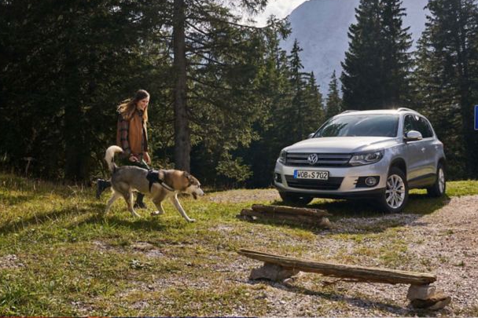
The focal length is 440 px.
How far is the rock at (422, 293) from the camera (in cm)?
399.4
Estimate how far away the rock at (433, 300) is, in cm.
394.9
